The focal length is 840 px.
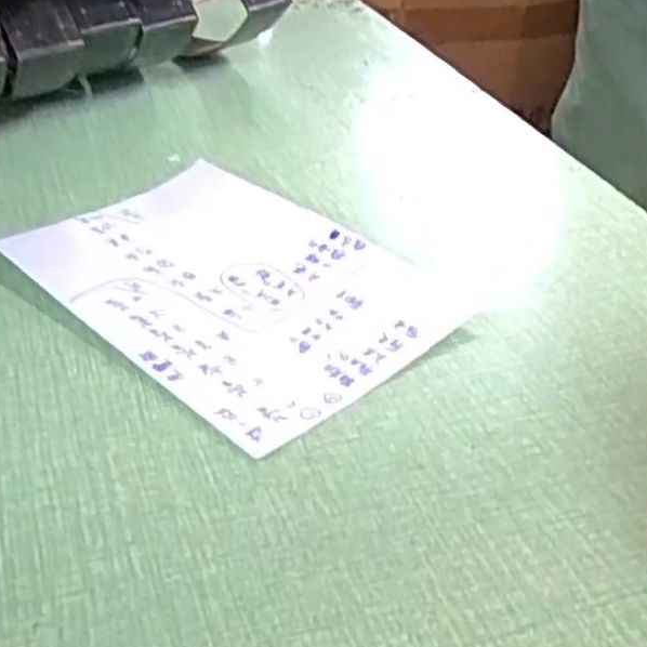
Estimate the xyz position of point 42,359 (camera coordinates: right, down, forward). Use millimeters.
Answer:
(-90, 12, 268)

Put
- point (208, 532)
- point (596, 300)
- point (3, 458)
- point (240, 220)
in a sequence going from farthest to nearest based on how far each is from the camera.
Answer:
point (240, 220), point (596, 300), point (3, 458), point (208, 532)

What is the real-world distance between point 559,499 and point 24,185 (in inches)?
10.46

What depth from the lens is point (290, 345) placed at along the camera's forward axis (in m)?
0.275

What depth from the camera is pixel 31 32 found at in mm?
377

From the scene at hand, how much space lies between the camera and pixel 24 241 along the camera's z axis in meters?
0.315

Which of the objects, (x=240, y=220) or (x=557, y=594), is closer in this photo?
(x=557, y=594)

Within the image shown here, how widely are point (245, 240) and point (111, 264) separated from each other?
0.166 ft

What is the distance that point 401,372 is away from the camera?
10.39 inches

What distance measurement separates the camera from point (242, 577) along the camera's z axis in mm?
198

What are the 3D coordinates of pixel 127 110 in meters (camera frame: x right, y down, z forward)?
(-0.103, -0.112, 0.447)

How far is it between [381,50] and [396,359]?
31.4 centimetres

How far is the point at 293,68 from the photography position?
49.9cm

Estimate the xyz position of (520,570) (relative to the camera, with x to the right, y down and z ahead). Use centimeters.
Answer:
(4.7, 5.9, 20.0)

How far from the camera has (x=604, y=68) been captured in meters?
1.218

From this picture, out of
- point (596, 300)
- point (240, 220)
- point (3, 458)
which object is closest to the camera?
point (3, 458)

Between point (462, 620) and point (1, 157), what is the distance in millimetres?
310

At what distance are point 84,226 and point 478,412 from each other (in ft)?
0.574

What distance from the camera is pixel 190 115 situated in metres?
0.439

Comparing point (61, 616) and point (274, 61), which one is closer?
point (61, 616)

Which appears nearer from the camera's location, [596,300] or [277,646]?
[277,646]

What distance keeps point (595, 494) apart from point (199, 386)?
11.8cm

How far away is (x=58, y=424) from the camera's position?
0.243 metres
